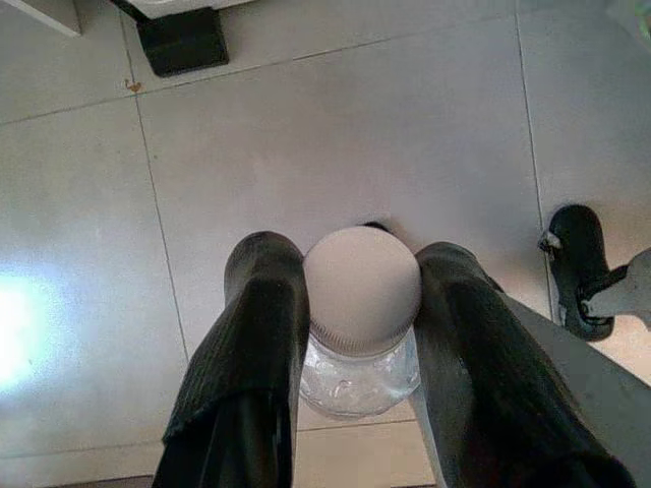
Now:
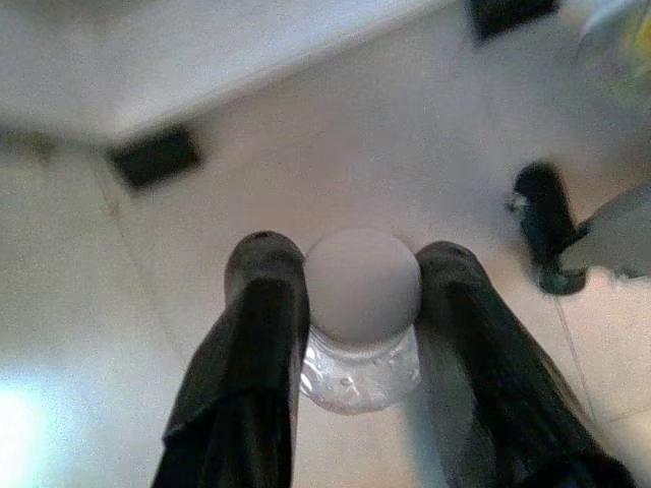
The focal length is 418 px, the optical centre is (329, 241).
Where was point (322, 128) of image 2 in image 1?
[346, 49]
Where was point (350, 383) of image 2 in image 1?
moved
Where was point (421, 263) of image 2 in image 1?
on the gripper
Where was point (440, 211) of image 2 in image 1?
[448, 153]
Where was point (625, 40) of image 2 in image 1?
out of view
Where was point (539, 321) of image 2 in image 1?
[528, 285]
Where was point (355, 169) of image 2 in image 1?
[371, 95]
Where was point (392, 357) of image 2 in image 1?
moved
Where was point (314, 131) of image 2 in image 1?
[338, 51]
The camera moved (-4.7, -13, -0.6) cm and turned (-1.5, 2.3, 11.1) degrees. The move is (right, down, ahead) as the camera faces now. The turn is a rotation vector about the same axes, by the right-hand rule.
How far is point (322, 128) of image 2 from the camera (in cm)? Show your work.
In image 1: (346, 49)
Lens distortion: small
Without the rotation = (346, 49) rotated by (1.5, -2.3, -11.1) degrees = (291, 37)
Parallax in y = 37 - 128 = -91 px
Pixels from centre = 37 - 241 = -204 px
Depth = (focal length · move down - pixels from centre · move ahead) / parallax = (418 · (-13) - (-204) · (-0.6)) / (-91) = (-5434 - 122.4) / (-91) = -5556.4 / (-91) = 61.1 cm
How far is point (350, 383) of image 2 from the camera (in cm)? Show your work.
In image 1: it moved, so can't triangulate
Depth ≈ 10.9 cm
